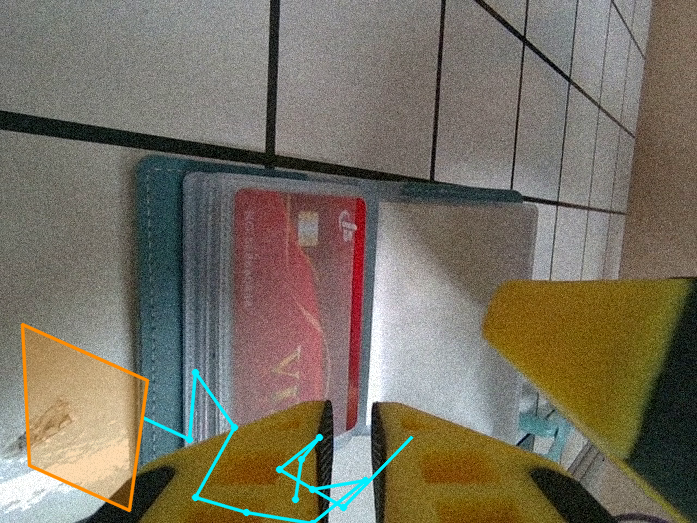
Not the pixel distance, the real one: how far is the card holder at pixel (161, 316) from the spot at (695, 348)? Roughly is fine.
Roughly 12 cm.

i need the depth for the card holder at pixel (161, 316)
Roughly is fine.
Roughly 11 cm.

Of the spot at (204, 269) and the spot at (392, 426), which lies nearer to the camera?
The spot at (392, 426).

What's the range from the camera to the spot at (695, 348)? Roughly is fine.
Roughly 7 cm.

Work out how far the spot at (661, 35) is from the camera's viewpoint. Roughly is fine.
Roughly 58 cm.

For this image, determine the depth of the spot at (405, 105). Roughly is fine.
Roughly 19 cm.

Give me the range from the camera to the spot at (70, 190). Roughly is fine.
Roughly 10 cm.

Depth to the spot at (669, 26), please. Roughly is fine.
Roughly 58 cm.

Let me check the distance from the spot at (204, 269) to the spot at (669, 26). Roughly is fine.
Roughly 74 cm.

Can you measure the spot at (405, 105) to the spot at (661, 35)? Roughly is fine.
Roughly 61 cm.

